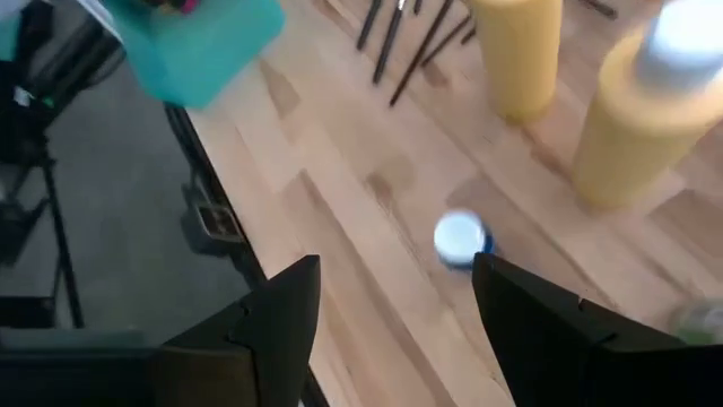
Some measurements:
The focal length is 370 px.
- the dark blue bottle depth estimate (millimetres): 205
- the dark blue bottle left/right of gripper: right
